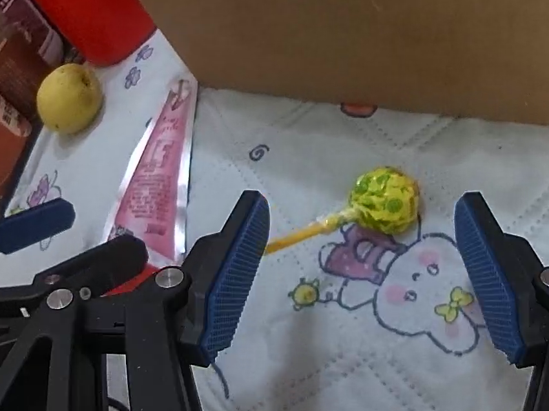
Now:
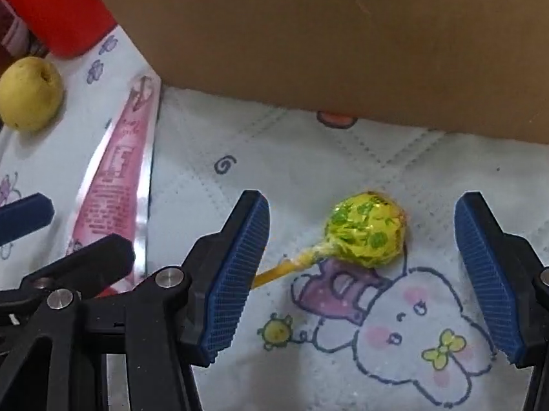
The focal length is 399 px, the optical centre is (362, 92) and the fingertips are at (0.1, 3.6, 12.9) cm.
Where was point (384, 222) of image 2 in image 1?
[400, 190]
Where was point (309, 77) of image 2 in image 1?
[333, 71]
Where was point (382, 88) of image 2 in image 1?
[395, 78]
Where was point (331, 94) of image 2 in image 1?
[352, 87]
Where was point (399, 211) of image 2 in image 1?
[413, 181]
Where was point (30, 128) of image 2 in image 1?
[70, 129]
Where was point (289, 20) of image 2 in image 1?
[315, 20]
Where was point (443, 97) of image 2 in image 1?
[448, 84]
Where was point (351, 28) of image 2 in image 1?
[367, 25]
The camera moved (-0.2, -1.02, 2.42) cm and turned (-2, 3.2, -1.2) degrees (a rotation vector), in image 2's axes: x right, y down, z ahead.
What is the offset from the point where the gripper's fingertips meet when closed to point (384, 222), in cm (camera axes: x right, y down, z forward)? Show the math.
Same point in image 1: (400, 190)
Lens distortion: small
With the camera's turn undone = (400, 190) rotated by (2, -3.2, 1.2) degrees = (376, 176)
Shift in y = 176 - 222 = -46 px
Pixels from centre = 176 - 92 = 84 px
Depth = (focal length · move down - pixels from centre · move ahead) / shift = (399 · (-1.02) - 84 · 2.42) / (-46) = (-406.98 - 203.28) / (-46) = -610.26 / (-46) = 13.3 cm
Right of the camera ≈ 0.8 cm
Down from the camera ≈ 4.5 cm
Offset = (right, down, depth) - fingertips = (0.8, 4.5, 13.3) - (0.1, 3.6, 12.9) = (0.7, 0.9, 0.4) cm
Between the fingers? yes
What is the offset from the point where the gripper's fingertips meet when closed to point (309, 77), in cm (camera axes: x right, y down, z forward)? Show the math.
Same point in image 1: (333, 71)
Lens distortion: small
With the camera's turn undone = (333, 71) rotated by (2, -3.2, 1.2) degrees = (311, 56)
Shift in y = 56 - 77 = -21 px
Pixels from centre = 56 - 92 = -36 px
Depth = (focal length · move down - pixels from centre · move ahead) / shift = (399 · (-1.02) - (-36) · 2.42) / (-21) = (-406.98 - (-87.12)) / (-21) = -319.86 / (-21) = 15.2 cm
Right of the camera = (x - centre x) · depth / focal length = (309 - 362) · 15.2 / 399 = -2.0 cm
Down from the camera = (y - centre y) · depth / focal length = (77 - 92) · 15.2 / 399 = -0.6 cm
Offset = (right, down, depth) - fingertips = (-2.0, -0.6, 15.2) - (0.1, 3.6, 12.9) = (-2.1, -4.2, 2.3) cm
Between the fingers? no
